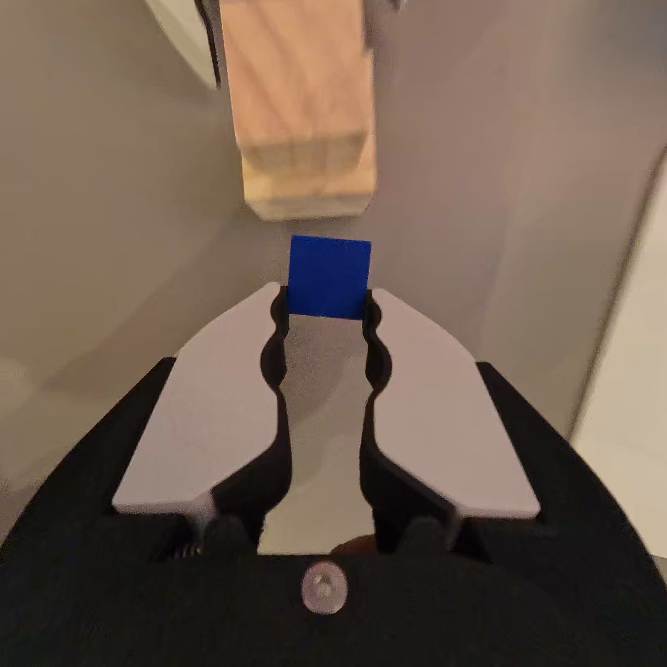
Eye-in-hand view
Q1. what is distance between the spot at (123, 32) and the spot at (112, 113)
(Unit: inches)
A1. roughly 1.5 inches

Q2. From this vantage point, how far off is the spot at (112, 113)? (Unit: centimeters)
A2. roughly 18.6 centimeters

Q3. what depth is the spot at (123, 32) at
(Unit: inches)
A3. roughly 7.1 inches

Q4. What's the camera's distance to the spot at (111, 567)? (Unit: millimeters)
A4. roughly 57 millimeters

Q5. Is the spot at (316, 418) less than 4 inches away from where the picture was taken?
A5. no

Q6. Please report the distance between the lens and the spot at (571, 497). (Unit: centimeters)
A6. roughly 6.8 centimeters

